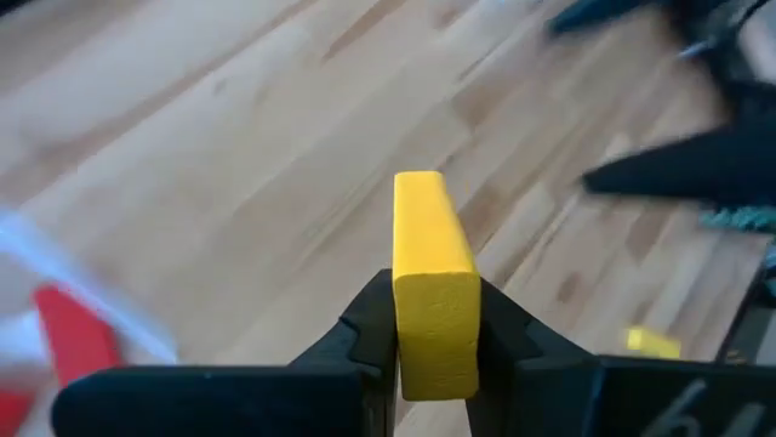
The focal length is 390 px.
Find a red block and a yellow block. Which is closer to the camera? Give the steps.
Red block: at (81, 339), depth: about 24.7 cm
Yellow block: at (434, 272), depth: about 7.1 cm
Depths: 7.1 < 24.7
Closer: yellow block
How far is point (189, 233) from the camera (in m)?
0.28
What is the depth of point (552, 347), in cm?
6.6
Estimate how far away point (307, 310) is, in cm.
31.4
